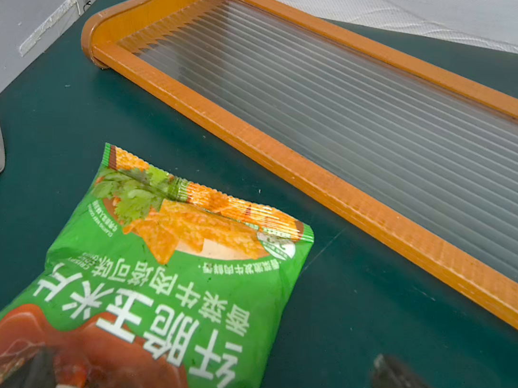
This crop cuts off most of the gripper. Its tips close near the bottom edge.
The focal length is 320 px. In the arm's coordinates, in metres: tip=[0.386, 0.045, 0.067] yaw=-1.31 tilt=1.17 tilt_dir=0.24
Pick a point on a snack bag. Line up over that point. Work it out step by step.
Snack bag: at (151, 306)
Where the gripper would land: (212, 387)
Offset right in the picture ≈ -0.023 m
Offset up in the picture ≈ 0.025 m
Picture right, in the arm's axes = (cos(yaw), sin(yaw)) = (cos(-1.31), sin(-1.31)) = (0.258, -0.966)
Picture up, in the arm's axes = (-sin(yaw), cos(yaw)) = (0.966, 0.258)
Move = offset right · picture right + offset up · picture up = -0.023 · (0.258, -0.966) + 0.025 · (0.966, 0.258) = (0.018, 0.029) m
New position = tip + move = (0.386, 0.045) + (0.018, 0.029) = (0.404, 0.074) m
Length of the move = √(0.018² + 0.029²) = 0.034 m
Lined up already (within 0.02 m)? 0.034 ≥ 0.02, so no
